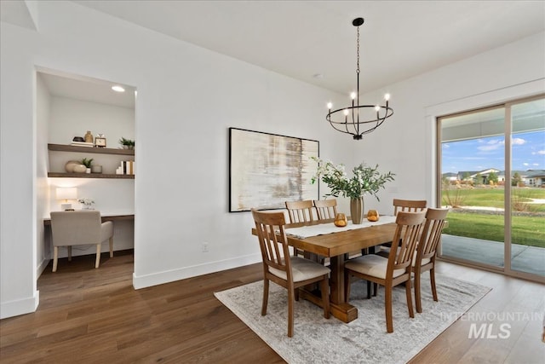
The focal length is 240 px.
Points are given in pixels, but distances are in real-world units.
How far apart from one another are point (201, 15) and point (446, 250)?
4830 mm

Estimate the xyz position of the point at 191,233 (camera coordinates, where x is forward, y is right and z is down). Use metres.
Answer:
(3.27, -1.09, 0.68)

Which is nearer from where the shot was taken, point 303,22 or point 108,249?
point 303,22

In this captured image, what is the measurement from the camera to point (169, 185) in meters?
3.10

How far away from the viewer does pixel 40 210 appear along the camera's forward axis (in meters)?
3.41

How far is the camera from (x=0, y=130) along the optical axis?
87.7 inches

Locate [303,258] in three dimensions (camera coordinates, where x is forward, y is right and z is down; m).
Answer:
(2.46, 0.31, 0.77)

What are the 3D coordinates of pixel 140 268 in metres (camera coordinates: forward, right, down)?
(2.92, -1.57, 1.03)

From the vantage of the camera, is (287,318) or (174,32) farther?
(174,32)

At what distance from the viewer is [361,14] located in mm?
2645

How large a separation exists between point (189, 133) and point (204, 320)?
2.22 m

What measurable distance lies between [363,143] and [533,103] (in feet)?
7.98

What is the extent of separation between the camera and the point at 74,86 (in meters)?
3.74

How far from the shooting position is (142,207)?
2.93 meters

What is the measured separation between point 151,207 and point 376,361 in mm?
2715

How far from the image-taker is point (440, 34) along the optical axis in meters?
2.98

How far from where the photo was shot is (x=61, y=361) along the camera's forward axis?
170 centimetres

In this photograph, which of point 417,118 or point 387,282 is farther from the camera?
point 417,118

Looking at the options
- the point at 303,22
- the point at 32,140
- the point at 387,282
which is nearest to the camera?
the point at 387,282

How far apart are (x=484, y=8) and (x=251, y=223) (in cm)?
373

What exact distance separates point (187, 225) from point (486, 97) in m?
4.46

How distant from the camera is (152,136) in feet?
9.77

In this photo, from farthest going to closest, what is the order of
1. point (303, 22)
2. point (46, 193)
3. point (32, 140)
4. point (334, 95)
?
point (334, 95)
point (46, 193)
point (303, 22)
point (32, 140)
